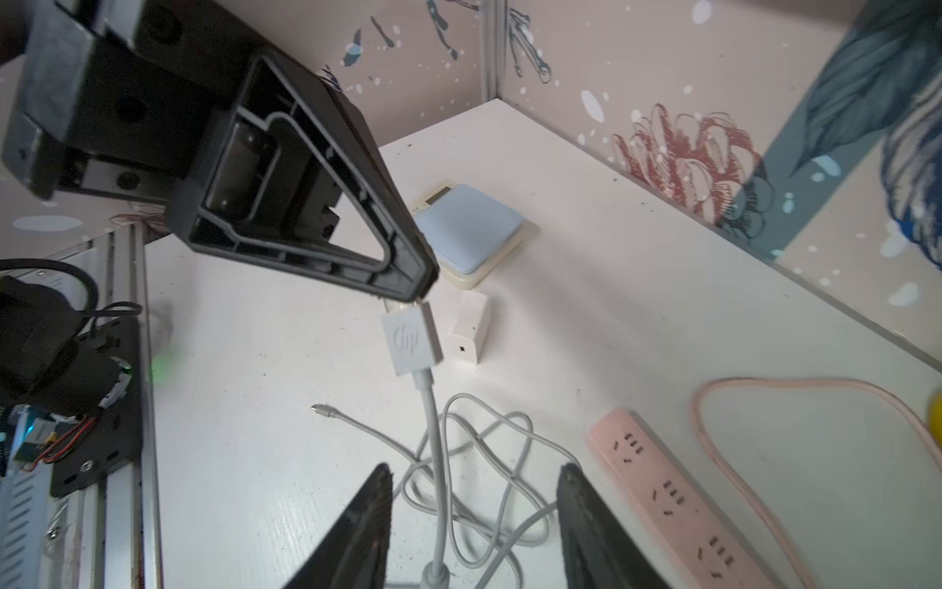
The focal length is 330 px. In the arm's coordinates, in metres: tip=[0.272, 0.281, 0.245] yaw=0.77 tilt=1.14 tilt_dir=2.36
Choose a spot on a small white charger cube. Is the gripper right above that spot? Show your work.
Small white charger cube: at (471, 327)
Spot straight below the gripper: (482, 542)
Offset right in the image ≈ -0.010 m
Offset up in the image ≈ 0.168 m
Image right, in the arm's axes = (cos(yaw), sin(yaw)) = (cos(0.77), sin(0.77)) = (0.718, 0.696)
Image up, in the arm's axes = (-sin(yaw), cos(yaw)) = (-0.696, 0.718)
Move = offset right × image right + offset up × image up = -0.010 × (0.718, 0.696) + 0.168 × (-0.696, 0.718) = (-0.124, 0.114) m
New position = tip + move = (0.272, 0.281) + (-0.124, 0.114) = (0.148, 0.395) m
Distance to move = √((-0.124)² + 0.114²) = 0.168 m
Lined up (within 0.02 m)? 0.168 ≥ 0.02, so no
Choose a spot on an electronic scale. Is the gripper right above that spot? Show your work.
Electronic scale: at (469, 229)
Spot straight below the gripper: (482, 542)
Offset right in the image ≈ -0.016 m
Offset up in the image ≈ 0.327 m
Image right, in the arm's axes = (cos(yaw), sin(yaw)) = (cos(0.77), sin(0.77)) = (0.718, 0.696)
Image up, in the arm's axes = (-sin(yaw), cos(yaw)) = (-0.696, 0.718)
Move = offset right × image right + offset up × image up = -0.016 × (0.718, 0.696) + 0.327 × (-0.696, 0.718) = (-0.239, 0.224) m
New position = tip + move = (0.272, 0.281) + (-0.239, 0.224) = (0.033, 0.505) m
Distance to move = √((-0.239)² + 0.224²) = 0.328 m
Lined up (within 0.02 m)? 0.328 ≥ 0.02, so no
